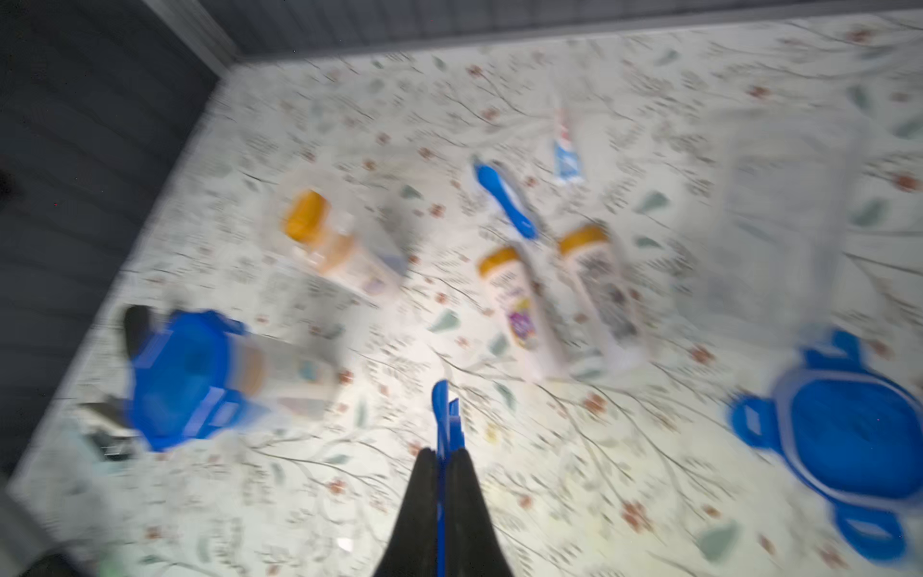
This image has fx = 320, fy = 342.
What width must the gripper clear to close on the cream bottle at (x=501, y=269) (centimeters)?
~3.8cm.
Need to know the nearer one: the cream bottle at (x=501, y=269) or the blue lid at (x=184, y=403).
The blue lid.
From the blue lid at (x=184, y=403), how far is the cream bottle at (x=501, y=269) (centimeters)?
~26.4cm.
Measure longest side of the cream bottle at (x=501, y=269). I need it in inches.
~4.7in.
